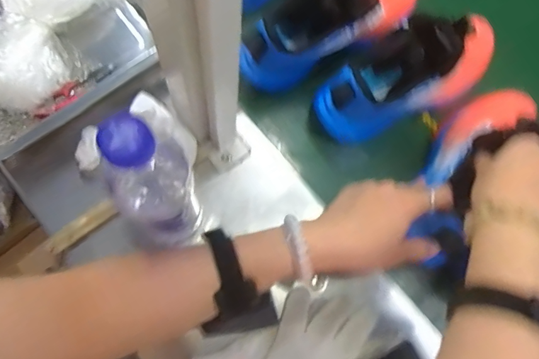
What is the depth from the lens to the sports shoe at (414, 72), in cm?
46.7
